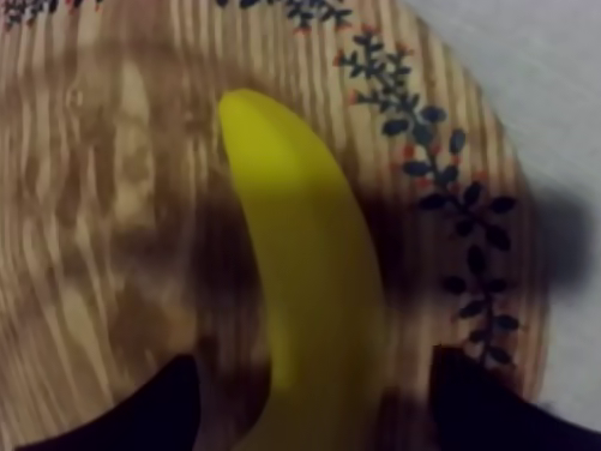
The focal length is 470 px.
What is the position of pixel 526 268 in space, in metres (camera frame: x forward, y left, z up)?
(0.138, -0.073, -0.014)

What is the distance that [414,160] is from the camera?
14.4 centimetres

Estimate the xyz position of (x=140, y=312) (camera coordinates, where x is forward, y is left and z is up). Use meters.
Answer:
(0.172, 0.062, -0.034)

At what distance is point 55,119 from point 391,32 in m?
0.138

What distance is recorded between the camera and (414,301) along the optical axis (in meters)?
0.147

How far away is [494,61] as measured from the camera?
0.139 m

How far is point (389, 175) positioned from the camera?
5.74 inches

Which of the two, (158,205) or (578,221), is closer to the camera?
(578,221)

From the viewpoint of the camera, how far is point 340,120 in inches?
5.81

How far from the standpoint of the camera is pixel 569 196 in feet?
0.453

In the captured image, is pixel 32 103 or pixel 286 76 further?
pixel 32 103

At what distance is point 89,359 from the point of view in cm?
17.9

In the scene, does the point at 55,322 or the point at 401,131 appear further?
the point at 55,322

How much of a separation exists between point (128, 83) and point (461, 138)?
123 millimetres

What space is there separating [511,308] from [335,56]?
0.333 ft

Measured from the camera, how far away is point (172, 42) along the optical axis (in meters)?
0.160

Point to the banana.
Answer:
(306, 264)

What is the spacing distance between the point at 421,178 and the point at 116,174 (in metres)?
0.112
